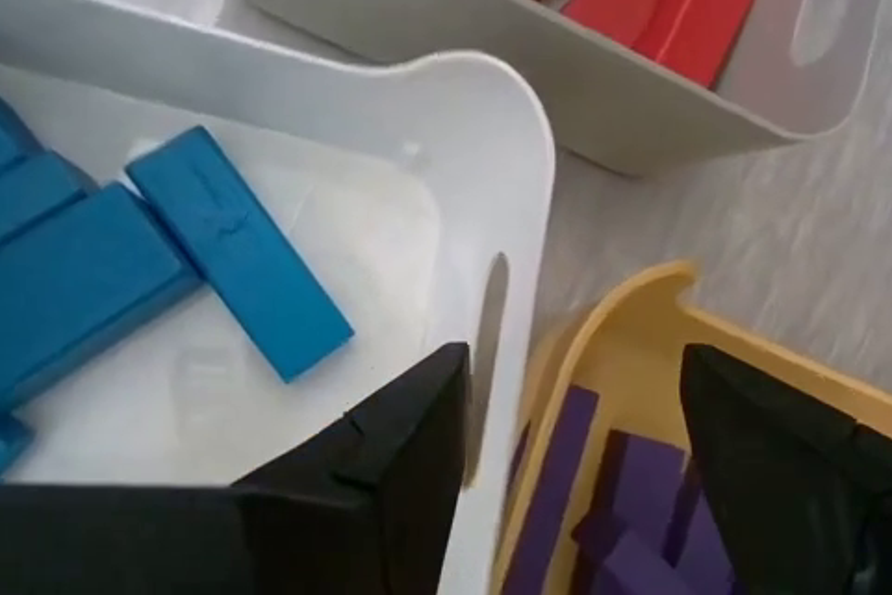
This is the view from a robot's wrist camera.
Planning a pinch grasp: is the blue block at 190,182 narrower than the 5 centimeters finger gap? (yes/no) Yes.
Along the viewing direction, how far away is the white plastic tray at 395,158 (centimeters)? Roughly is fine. Maybe 20 centimeters.
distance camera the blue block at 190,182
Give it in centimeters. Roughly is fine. Approximately 17 centimeters.
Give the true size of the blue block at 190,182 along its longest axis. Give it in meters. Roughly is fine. Roughly 0.08 meters.
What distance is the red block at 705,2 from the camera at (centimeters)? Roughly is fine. Looks like 21 centimeters.
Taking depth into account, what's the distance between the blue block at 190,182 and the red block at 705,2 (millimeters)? They're about 182 millimeters apart.
